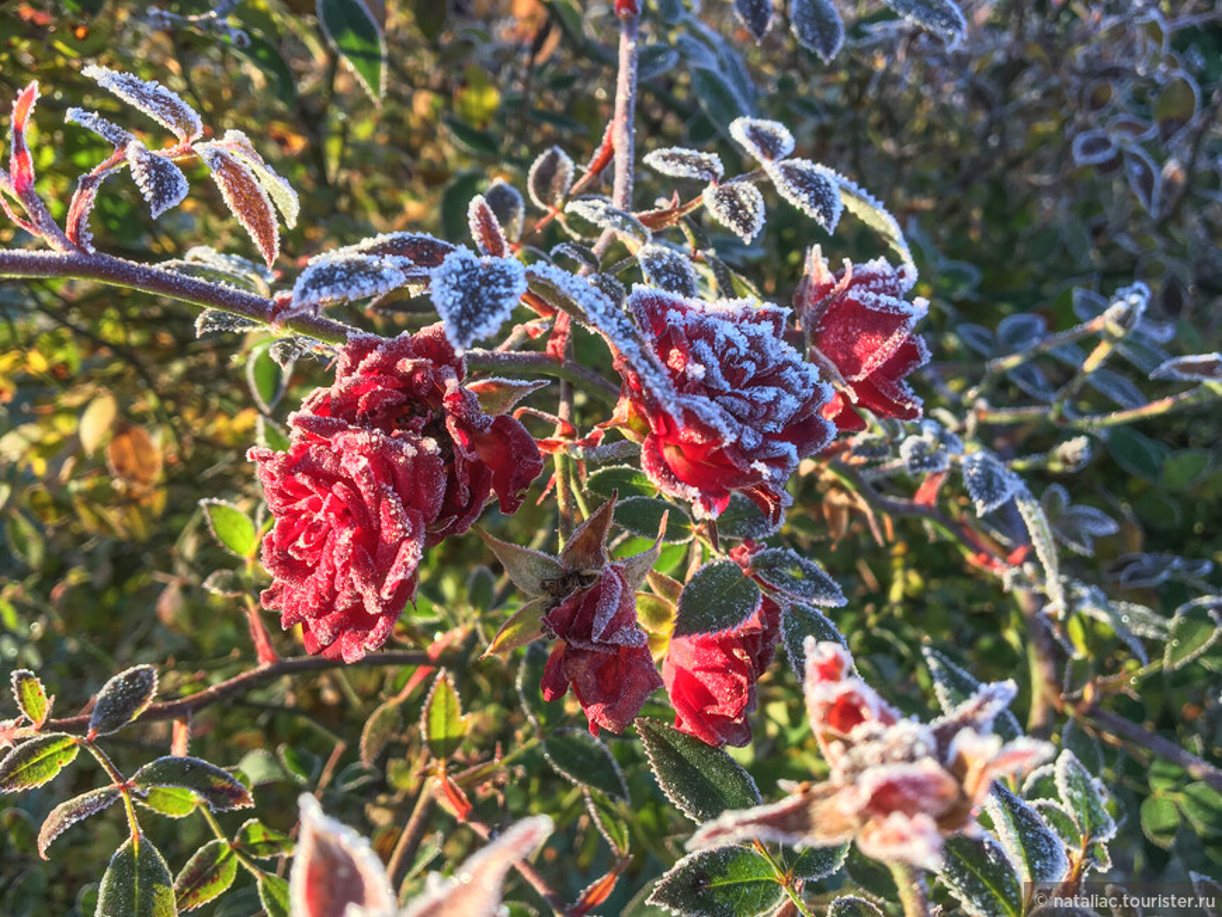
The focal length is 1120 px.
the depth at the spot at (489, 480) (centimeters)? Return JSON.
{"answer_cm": 19.1}
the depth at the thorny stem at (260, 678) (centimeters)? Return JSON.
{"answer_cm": 26.4}
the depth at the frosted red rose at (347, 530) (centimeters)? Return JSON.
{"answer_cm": 18.2}
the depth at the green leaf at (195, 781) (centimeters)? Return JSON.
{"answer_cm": 23.4}
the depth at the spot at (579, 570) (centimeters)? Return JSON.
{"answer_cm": 19.9}
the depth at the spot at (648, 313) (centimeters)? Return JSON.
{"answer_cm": 19.1}
